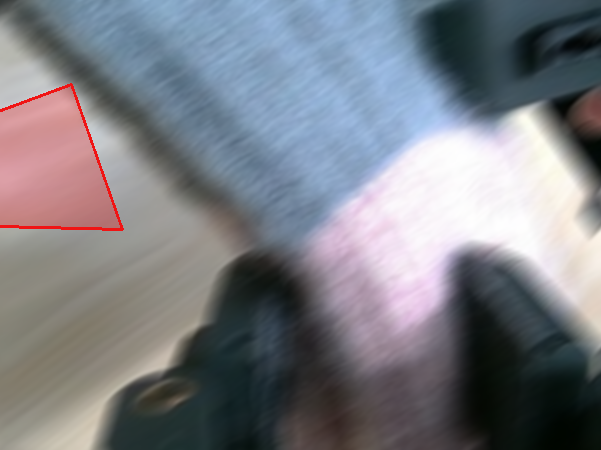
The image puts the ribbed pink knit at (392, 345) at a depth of 3.3 inches.
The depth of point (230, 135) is 3.8 inches.
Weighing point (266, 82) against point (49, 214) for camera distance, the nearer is point (266, 82).
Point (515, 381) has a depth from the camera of 2.9 inches.
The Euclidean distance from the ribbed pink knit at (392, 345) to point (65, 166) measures 6.5 inches.
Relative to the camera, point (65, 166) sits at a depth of 8.4 inches.
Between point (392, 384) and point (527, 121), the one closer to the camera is point (392, 384).
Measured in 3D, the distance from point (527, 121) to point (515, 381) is 15.9 inches.
